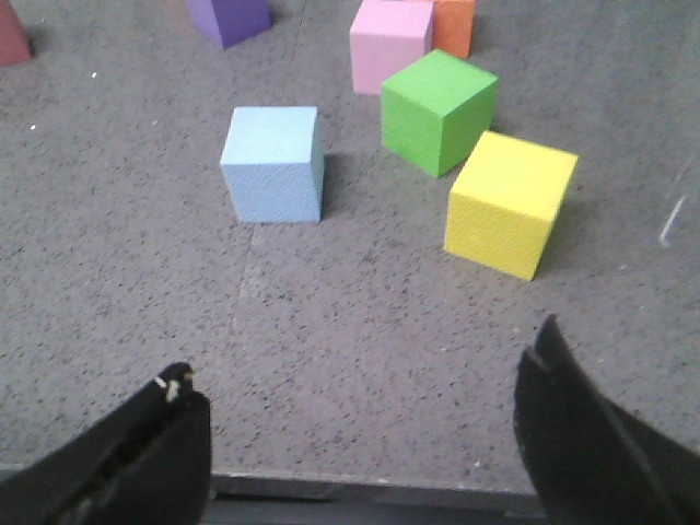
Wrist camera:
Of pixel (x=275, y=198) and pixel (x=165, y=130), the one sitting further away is pixel (x=165, y=130).
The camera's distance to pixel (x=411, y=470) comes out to 11.0 inches.
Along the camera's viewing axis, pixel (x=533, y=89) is 18.8 inches out.
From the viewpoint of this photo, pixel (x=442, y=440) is 11.3 inches away.
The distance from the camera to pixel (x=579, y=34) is 20.9 inches.
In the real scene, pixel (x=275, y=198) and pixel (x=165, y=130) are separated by 6.1 inches, point to point.
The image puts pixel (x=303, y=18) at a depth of 22.7 inches.
